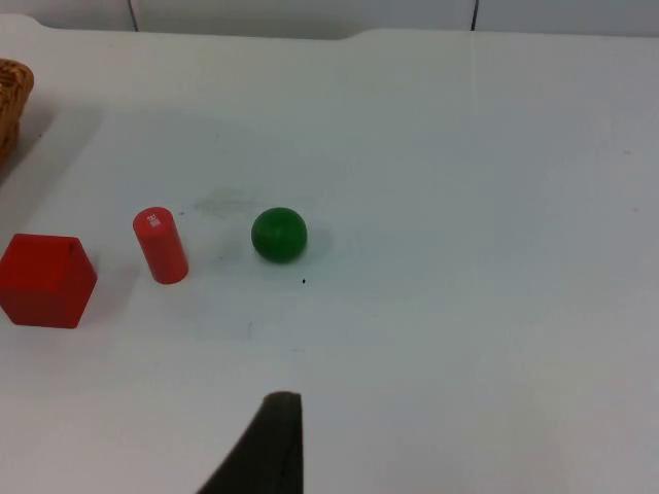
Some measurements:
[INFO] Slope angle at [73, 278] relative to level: 90°
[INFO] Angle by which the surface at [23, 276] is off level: 6°
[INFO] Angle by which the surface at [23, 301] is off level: 88°
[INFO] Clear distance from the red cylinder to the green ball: 0.052 metres
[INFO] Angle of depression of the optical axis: 49°
